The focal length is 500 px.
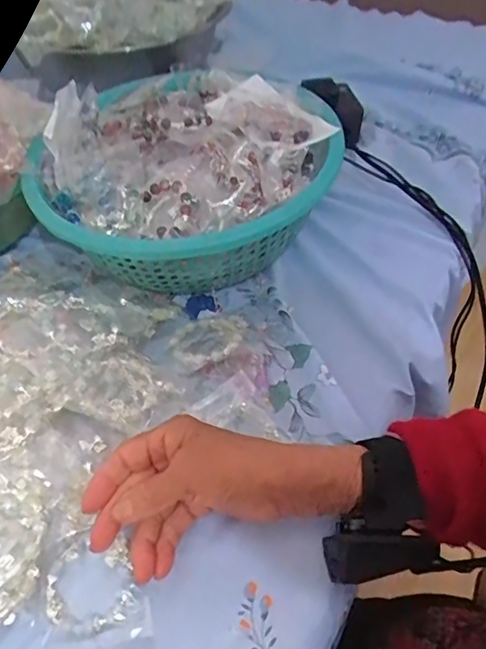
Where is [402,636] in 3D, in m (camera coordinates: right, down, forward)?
(0.143, 0.280, 0.449)

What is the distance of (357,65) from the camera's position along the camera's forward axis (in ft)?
2.440

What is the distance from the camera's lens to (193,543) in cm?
34.2

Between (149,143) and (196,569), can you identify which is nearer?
(196,569)

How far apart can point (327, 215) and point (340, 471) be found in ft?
1.049

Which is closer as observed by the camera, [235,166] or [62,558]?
[62,558]

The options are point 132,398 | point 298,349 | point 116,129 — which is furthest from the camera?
point 116,129

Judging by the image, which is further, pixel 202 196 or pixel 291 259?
pixel 291 259

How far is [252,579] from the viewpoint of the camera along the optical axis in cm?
32.8

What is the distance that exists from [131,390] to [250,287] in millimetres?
158

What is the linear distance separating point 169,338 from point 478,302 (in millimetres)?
325

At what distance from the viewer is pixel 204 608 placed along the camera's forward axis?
0.319 metres

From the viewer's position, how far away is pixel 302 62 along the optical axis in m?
0.861

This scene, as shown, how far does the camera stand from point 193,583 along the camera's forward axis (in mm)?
329

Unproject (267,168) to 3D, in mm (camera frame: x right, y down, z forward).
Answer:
(21, -136, 436)

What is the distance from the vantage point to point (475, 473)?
0.989ft

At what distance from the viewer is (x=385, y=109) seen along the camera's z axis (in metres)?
0.684

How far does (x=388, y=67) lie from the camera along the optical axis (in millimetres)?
721

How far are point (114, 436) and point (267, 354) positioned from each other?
0.482 ft

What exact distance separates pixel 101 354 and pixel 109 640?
0.671ft

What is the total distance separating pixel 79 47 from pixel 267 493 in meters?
0.579

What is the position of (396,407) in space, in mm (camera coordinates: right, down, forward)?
(124, 67, 402)

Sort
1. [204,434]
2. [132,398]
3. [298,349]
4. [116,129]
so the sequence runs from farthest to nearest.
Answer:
[116,129]
[298,349]
[132,398]
[204,434]
